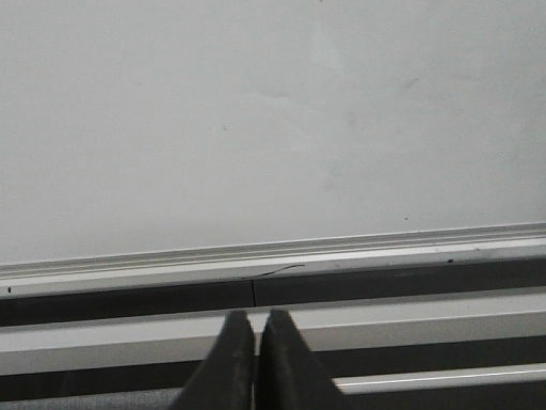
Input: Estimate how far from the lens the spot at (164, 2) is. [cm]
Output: Its depth is about 20.7 cm.
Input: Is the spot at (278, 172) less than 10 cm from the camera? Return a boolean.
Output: false
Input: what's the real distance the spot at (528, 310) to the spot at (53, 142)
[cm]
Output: I get 24.5 cm.
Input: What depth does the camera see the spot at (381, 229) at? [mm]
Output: It's roughly 260 mm from the lens.
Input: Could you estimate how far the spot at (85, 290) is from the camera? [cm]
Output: Around 27.8 cm.
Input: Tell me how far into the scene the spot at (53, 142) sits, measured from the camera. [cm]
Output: It's 23.8 cm away.
